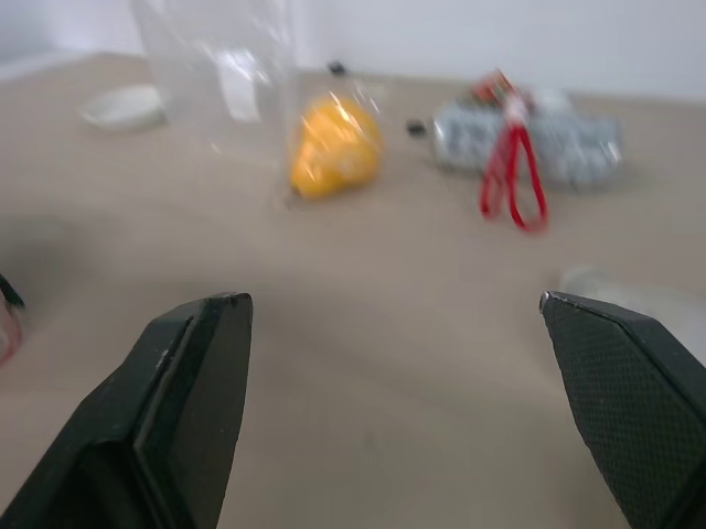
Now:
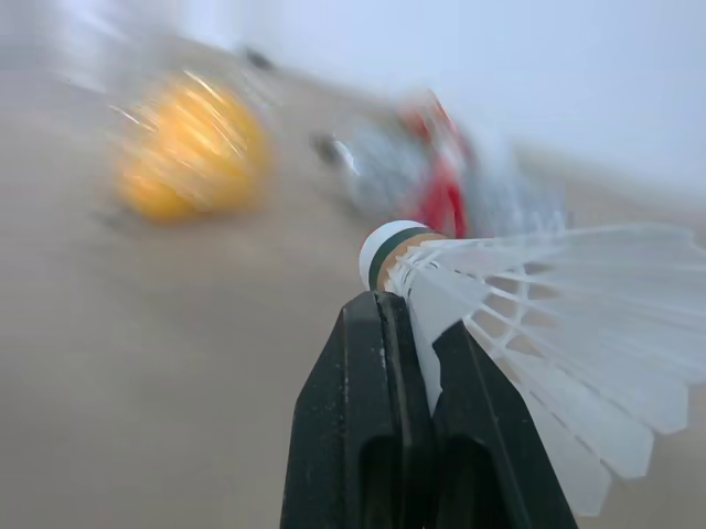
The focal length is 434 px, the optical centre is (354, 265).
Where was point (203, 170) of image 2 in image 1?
[345, 156]
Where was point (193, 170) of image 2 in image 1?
[339, 158]
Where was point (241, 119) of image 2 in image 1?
[362, 116]
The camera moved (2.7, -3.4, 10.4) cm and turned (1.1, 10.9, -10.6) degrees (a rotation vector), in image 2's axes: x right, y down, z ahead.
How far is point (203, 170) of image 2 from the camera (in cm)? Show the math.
In image 1: (345, 156)
Lens distortion: small
With the camera's turn undone = (345, 156) rotated by (-1.1, -10.9, 10.6) degrees = (282, 155)
Parallax in x = 282 - 203 = 79 px
Pixels from centre = 282 - 354 = -72 px
Depth = (focal length * move right - pixels from centre * move ahead) / parallax = (434 * 2.7 - (-72) * 10.4) / 79 = (1171.8 - (-748.8)) / 79 = 1920.6 / 79 = 24.3 cm
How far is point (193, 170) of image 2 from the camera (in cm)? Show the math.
In image 1: (339, 158)
Lens distortion: small
With the camera's turn undone = (339, 158) rotated by (-1.1, -10.9, 10.6) degrees = (275, 156)
Parallax in x = 275 - 193 = 82 px
Pixels from centre = 275 - 354 = -79 px
Depth = (focal length * move right - pixels from centre * move ahead) / parallax = (434 * 2.7 - (-79) * 10.4) / 82 = (1171.8 - (-821.6)) / 82 = 1993.4 / 82 = 24.3 cm
